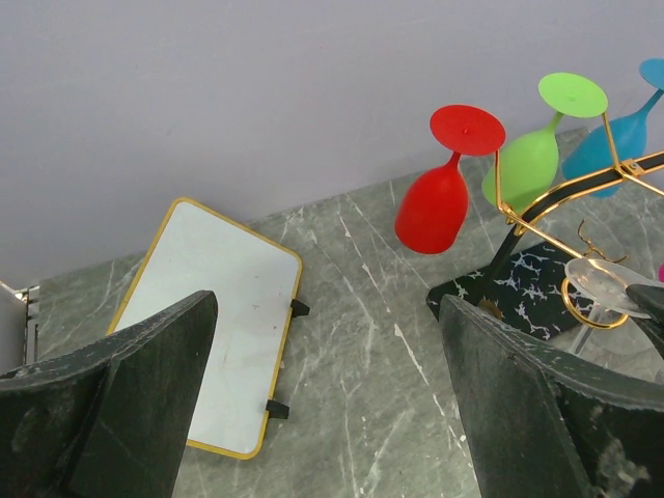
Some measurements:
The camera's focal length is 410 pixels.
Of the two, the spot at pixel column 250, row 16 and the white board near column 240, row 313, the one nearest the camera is the spot at pixel column 250, row 16.
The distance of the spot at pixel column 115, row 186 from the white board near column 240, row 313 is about 25.4 centimetres.
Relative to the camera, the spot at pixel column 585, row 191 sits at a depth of 38.9 centimetres.
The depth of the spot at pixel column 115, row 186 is 56.8 centimetres.
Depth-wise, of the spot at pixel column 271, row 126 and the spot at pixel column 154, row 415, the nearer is the spot at pixel column 154, row 415.
